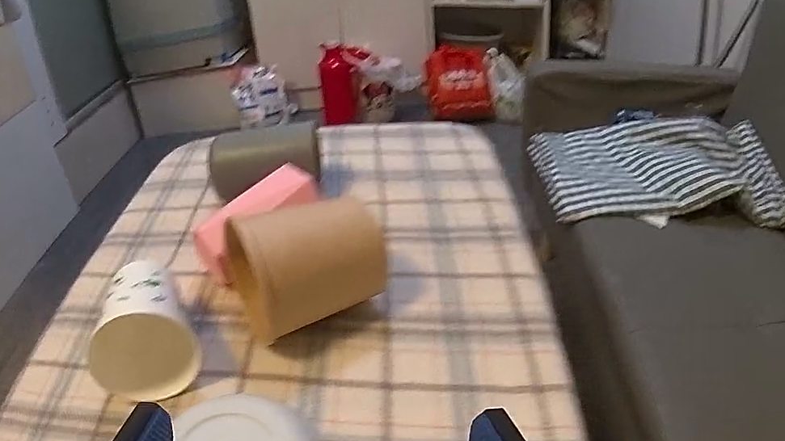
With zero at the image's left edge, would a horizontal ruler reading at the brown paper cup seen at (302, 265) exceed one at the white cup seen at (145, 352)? yes
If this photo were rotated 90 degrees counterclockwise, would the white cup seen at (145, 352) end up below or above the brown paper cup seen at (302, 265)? below
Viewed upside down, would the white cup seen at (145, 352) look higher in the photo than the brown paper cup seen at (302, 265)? yes
